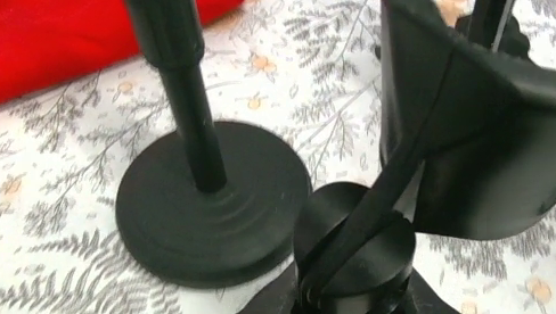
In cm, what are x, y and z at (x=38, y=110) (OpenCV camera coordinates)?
(-15.3, -2.9, 35.2)

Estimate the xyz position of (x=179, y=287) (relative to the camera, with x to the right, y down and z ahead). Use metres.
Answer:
(-0.051, 0.069, 0.263)

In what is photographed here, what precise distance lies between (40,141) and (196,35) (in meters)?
0.18

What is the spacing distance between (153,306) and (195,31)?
141 millimetres

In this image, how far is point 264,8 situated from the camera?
0.41 m

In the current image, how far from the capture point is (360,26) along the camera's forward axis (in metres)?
0.40

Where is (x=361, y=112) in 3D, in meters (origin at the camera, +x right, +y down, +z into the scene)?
(0.058, -0.031, 0.337)

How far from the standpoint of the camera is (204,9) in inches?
15.11

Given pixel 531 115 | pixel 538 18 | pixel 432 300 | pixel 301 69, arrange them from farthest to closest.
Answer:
pixel 538 18 → pixel 301 69 → pixel 432 300 → pixel 531 115

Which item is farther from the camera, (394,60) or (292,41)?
(292,41)

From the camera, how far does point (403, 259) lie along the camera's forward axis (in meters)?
0.09

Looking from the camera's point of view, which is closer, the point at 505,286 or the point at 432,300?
the point at 432,300

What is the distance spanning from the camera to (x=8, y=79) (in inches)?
13.66

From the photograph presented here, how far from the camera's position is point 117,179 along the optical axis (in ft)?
1.02

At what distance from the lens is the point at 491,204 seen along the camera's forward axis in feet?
0.25

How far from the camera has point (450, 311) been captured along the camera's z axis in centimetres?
9.4

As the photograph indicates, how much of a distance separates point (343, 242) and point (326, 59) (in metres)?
0.30

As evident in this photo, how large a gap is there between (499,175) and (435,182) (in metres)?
0.01

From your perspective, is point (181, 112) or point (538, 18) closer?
point (181, 112)

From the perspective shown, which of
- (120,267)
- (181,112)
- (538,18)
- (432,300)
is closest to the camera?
(432,300)

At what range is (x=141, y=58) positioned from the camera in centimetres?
38.1

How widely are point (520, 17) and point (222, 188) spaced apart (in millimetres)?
294

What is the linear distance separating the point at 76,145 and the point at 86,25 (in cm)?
8.7
